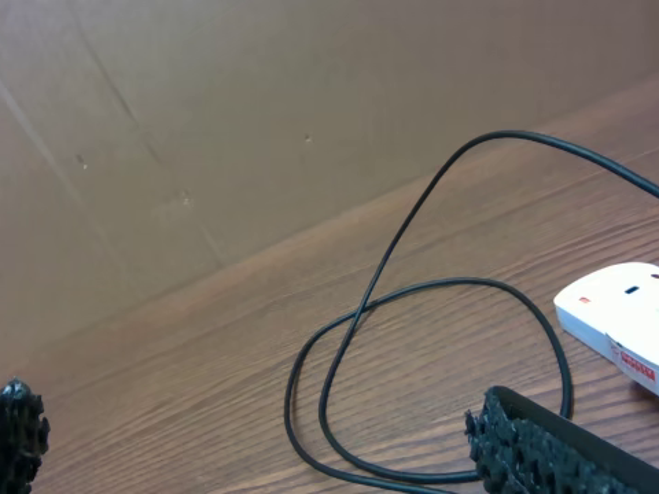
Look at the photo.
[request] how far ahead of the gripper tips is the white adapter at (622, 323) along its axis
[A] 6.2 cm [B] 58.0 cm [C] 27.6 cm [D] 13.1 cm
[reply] [D]
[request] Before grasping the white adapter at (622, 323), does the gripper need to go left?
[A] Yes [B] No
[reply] [B]
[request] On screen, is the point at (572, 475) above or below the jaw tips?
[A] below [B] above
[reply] [A]
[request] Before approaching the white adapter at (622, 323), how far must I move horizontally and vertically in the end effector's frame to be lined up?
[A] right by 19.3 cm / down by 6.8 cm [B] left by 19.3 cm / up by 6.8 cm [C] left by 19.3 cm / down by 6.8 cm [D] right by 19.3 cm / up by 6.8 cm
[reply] [A]
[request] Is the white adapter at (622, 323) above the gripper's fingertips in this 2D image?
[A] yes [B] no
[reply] [A]
